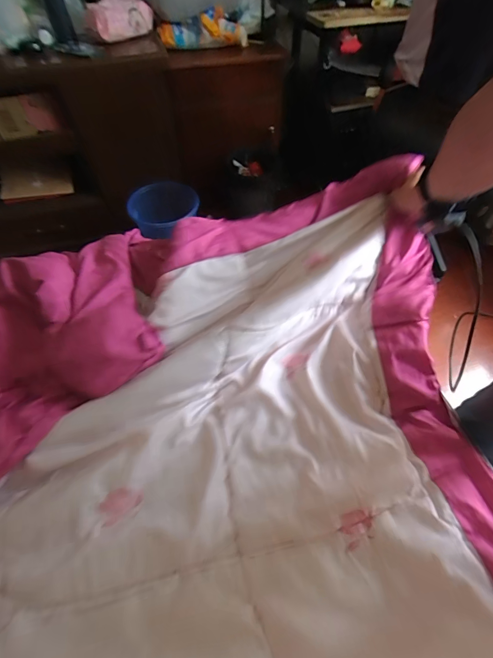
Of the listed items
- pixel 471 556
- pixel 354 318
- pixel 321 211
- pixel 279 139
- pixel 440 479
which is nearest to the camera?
pixel 471 556

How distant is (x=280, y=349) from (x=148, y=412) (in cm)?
26.3

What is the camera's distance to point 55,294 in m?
0.598

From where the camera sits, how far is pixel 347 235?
65.3 cm

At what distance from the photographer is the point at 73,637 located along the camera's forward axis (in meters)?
0.396

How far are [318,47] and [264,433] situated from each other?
1.379 m

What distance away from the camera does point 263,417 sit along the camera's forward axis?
21.67 inches

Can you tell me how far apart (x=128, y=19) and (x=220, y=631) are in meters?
1.506

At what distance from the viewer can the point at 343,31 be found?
102.6 cm

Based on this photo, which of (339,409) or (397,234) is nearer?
(339,409)

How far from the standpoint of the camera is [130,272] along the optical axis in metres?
0.662

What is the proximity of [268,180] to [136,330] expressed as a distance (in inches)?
39.58

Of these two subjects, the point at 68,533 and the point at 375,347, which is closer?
the point at 68,533

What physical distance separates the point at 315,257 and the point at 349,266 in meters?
0.069

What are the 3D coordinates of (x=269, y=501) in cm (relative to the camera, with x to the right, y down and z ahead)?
(3.5, 25.6, 47.8)

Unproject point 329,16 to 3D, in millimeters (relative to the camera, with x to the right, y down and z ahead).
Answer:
(260, -977, 1007)

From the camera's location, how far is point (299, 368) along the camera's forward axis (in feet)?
1.995

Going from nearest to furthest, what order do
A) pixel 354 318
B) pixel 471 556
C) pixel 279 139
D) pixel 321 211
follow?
1. pixel 471 556
2. pixel 354 318
3. pixel 321 211
4. pixel 279 139

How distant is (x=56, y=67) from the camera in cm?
98.6

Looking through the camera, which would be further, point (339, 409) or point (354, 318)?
point (354, 318)

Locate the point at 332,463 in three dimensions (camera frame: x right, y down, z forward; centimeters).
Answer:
(13.6, 21.3, 50.8)

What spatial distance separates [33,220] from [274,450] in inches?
52.81

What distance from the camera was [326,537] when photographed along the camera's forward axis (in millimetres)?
453
